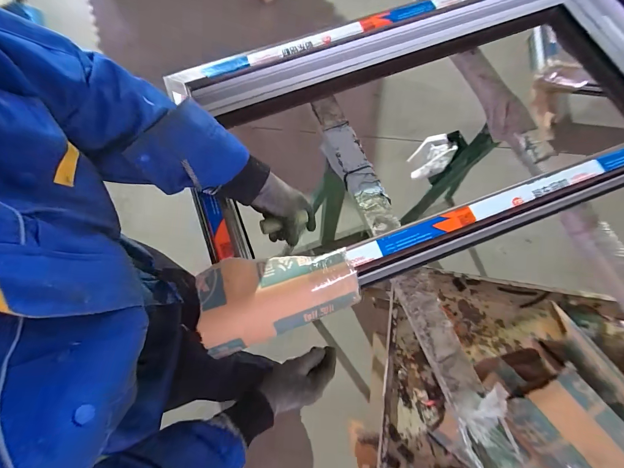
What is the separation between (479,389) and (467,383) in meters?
0.019

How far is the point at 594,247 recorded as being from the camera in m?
0.611

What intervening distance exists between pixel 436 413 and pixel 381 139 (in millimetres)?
1320

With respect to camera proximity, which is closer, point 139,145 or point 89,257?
point 89,257

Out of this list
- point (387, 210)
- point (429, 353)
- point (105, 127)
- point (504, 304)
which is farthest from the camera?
point (504, 304)

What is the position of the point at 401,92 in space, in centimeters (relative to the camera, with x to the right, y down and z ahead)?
(44.7, -70.5, 149.4)

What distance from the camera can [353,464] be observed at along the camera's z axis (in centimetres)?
113.1

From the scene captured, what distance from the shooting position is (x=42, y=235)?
0.755ft

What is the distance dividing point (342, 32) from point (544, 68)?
143.9 centimetres

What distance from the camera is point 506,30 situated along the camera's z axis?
28.95 inches

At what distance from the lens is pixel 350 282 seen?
459mm

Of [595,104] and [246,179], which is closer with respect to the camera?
[246,179]

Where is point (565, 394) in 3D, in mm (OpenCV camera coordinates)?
(464, 295, 550)

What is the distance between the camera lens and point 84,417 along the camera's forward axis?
0.217 m

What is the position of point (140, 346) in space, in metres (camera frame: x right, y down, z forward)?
(-0.177, 0.116, 0.311)

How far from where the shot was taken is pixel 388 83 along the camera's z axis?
1497 millimetres

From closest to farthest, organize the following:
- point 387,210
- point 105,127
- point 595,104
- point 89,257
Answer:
point 89,257, point 105,127, point 387,210, point 595,104

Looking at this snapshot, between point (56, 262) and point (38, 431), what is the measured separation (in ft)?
0.377

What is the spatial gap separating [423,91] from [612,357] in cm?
122.7

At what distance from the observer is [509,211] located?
18.43 inches

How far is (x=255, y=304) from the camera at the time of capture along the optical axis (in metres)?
0.427

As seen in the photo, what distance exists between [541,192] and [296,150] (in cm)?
135.0

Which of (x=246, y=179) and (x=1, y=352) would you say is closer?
(x=1, y=352)
